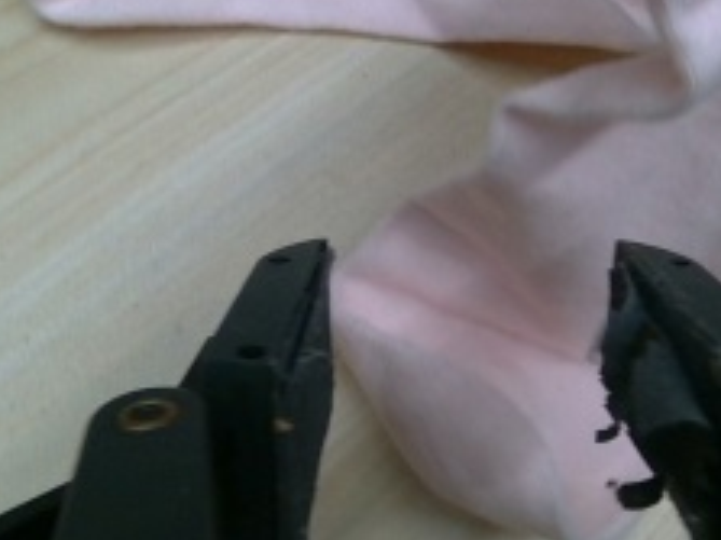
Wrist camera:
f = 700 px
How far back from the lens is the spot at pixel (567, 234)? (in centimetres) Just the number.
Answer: 13.7
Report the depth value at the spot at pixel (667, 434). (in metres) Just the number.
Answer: 0.078
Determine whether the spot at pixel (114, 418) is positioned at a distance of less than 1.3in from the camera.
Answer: No
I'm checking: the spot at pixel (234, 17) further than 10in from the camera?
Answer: No
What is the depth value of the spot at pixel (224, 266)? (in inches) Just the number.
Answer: 6.1
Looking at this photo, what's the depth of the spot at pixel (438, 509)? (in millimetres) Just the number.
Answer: 141
